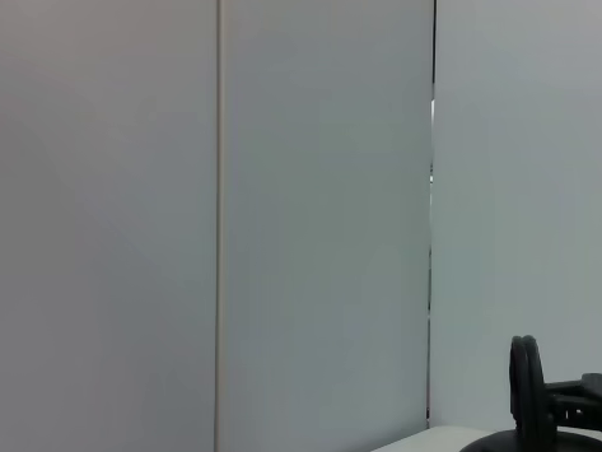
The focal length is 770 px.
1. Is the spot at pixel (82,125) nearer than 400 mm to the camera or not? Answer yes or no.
No.
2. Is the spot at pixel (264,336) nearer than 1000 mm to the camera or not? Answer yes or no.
Yes.
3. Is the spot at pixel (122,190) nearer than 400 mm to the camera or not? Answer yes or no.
No.
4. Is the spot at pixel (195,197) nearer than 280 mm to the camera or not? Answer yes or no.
No.
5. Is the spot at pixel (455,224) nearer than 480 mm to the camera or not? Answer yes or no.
No.
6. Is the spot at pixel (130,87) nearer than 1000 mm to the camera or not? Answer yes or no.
Yes.
